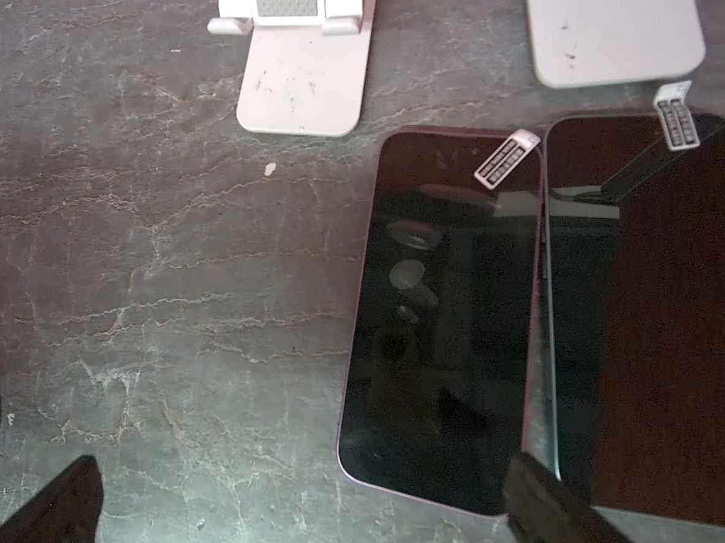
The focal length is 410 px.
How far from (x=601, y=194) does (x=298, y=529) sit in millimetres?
183

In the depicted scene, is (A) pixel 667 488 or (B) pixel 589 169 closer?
(A) pixel 667 488

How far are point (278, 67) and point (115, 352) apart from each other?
0.537ft

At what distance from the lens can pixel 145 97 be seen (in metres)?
0.22

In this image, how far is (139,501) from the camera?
7.16 inches

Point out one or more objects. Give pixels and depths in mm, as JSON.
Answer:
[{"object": "pale-rimmed phone", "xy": [665, 321], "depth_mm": 180}, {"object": "pink-rimmed phone", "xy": [442, 321], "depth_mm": 184}]

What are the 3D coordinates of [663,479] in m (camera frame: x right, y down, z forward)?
(0.105, 0.069, 0.172)

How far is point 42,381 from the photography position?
0.636 ft

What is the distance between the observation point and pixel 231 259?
0.20m

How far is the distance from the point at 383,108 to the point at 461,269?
0.09 m

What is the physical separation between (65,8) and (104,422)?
0.25m

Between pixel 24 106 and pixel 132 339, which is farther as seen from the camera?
pixel 24 106

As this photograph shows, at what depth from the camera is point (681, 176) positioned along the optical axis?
188 mm

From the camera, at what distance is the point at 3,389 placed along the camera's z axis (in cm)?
19.4

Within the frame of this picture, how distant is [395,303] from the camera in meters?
0.19

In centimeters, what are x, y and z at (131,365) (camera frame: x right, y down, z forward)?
(-11.6, 4.4, 19.3)

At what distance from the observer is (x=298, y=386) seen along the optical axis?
0.621ft
